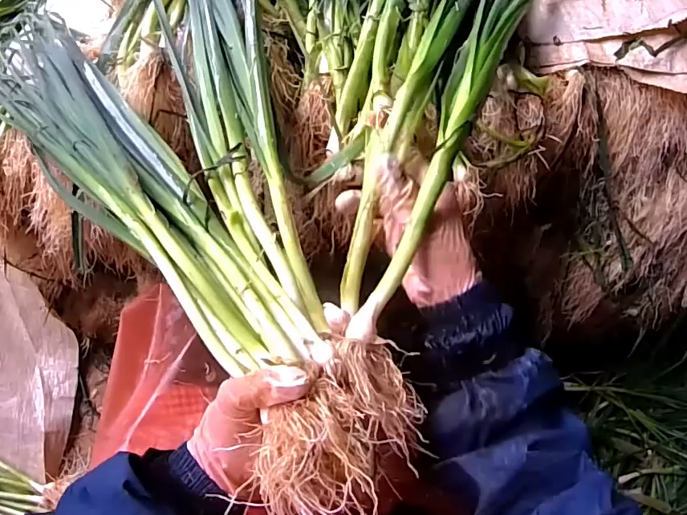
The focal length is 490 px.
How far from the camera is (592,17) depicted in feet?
1.526

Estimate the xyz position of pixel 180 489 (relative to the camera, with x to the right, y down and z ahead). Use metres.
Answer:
(-0.108, 0.161, 0.293)

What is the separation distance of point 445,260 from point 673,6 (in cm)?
44.2

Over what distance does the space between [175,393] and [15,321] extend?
49.8 cm

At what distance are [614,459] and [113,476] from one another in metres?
0.786

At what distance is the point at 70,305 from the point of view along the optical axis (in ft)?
2.488

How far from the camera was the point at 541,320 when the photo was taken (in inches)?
25.52

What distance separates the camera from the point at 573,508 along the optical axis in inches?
10.33

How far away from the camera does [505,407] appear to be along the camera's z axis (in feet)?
1.033

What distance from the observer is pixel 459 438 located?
0.330 meters

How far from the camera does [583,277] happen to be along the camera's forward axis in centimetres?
56.6

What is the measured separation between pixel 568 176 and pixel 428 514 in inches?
15.41

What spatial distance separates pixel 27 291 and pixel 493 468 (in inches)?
29.70

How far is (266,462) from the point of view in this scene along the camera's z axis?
27.3cm

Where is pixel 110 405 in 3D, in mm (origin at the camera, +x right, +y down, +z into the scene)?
(-251, 174, 484)

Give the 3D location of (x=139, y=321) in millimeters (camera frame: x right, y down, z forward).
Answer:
(-217, 77, 498)

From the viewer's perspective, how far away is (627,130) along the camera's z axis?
1.561 feet
